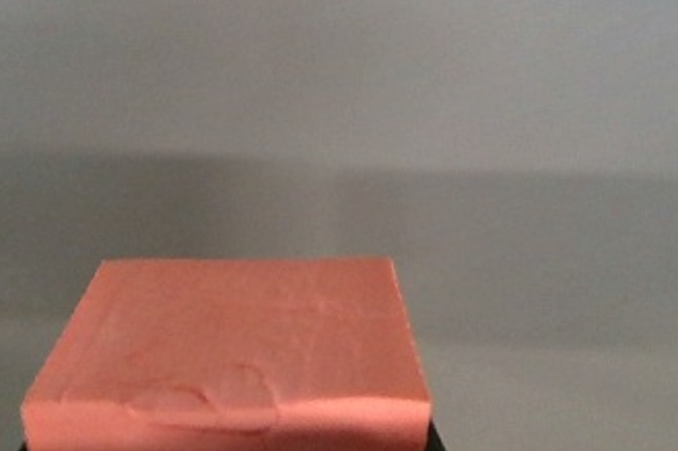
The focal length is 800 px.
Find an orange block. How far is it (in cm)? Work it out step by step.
Location: (227, 412)
Opposite edges: (27, 435), (425, 435)
Size in the image = 425 - 27 = 398 px
Physical size ≈ 6.2 cm
Distance = focal length * physical size / size in the image = 800 * 6.2 / 398 = 12.5 cm
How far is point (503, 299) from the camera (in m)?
0.264
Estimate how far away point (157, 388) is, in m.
0.129
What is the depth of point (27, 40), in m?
0.251
